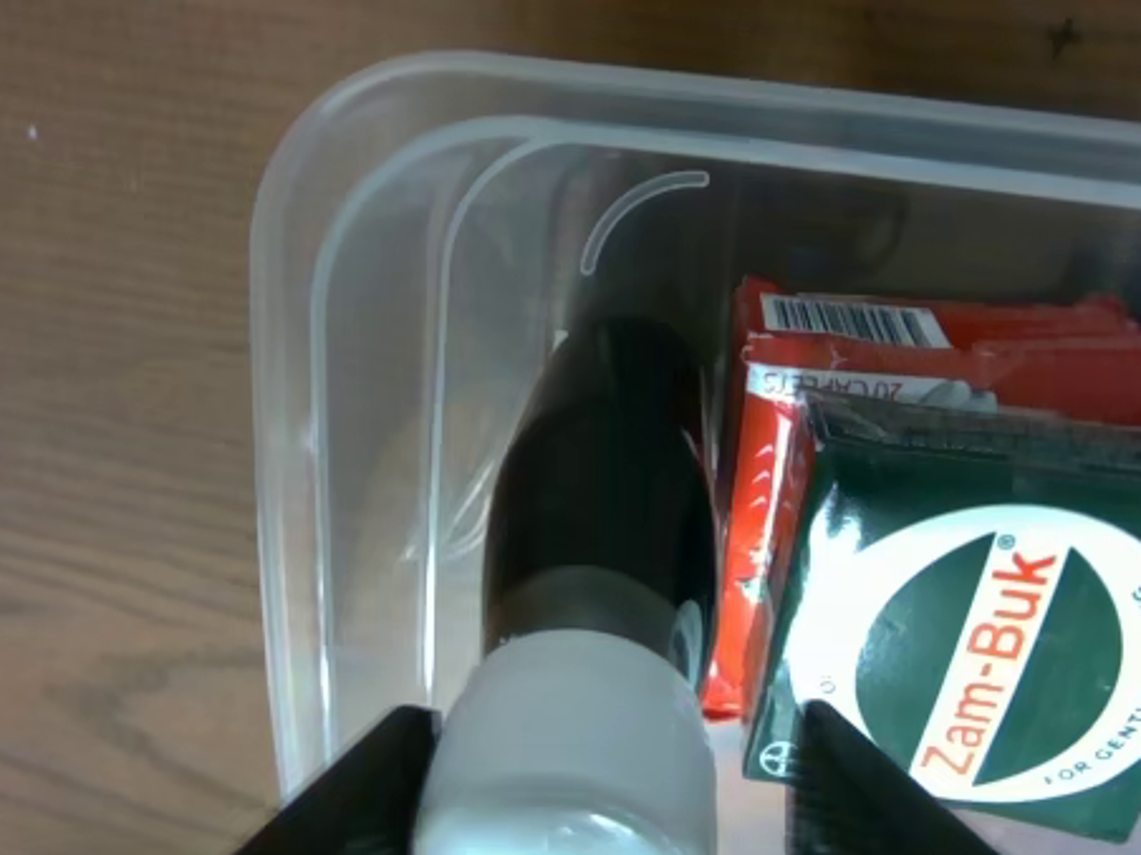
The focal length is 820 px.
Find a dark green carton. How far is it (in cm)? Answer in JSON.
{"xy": [1023, 556], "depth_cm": 10.6}
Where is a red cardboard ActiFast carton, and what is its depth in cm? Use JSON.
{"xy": [1069, 361], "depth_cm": 12.5}
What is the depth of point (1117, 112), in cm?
14.4
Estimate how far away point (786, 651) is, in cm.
11.9
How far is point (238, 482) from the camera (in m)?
0.200
